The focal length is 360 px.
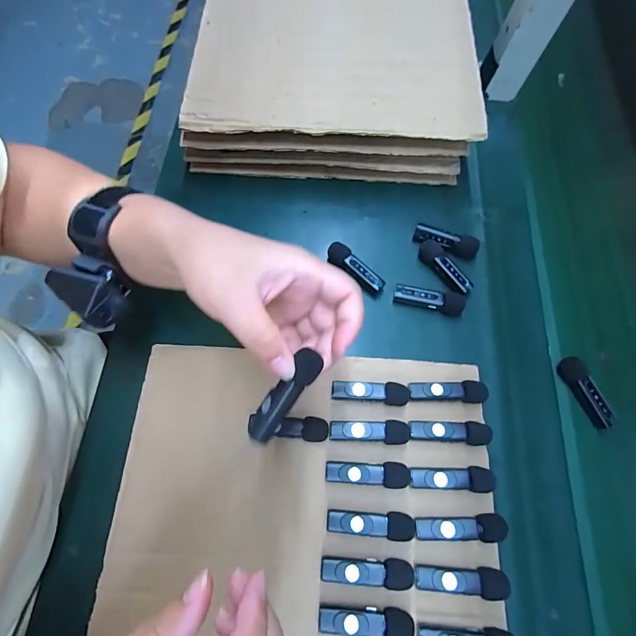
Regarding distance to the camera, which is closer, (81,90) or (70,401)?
(70,401)

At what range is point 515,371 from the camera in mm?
336

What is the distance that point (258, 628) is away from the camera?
0.153 metres

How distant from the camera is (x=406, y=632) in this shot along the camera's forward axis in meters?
0.247

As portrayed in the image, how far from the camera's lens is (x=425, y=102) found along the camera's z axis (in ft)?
1.175

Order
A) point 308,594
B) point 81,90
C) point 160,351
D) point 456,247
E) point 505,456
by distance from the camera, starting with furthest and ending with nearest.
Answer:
point 81,90 > point 456,247 > point 160,351 > point 505,456 > point 308,594

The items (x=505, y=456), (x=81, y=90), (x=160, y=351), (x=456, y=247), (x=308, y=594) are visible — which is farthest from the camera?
(x=81, y=90)

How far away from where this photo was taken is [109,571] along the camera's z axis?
0.862 ft

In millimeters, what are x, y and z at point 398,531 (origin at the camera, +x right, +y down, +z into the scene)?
(60, 160, 269)

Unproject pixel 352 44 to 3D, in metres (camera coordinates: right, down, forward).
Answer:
(0.037, -0.292, 0.384)

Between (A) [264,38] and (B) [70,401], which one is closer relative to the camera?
(B) [70,401]

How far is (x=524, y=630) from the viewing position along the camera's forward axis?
0.855 ft

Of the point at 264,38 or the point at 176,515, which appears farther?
the point at 264,38

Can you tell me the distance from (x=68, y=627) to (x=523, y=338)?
0.433 m

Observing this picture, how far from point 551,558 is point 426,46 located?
491 mm

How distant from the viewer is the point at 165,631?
0.156m

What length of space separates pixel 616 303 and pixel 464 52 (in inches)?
18.20

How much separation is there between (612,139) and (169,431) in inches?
31.86

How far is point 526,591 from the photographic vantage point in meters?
0.269

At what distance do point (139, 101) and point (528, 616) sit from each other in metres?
1.859

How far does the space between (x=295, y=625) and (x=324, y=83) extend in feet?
1.547

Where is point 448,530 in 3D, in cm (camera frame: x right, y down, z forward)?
(9.6, 15.6, 26.5)

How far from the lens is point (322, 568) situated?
26.3 centimetres
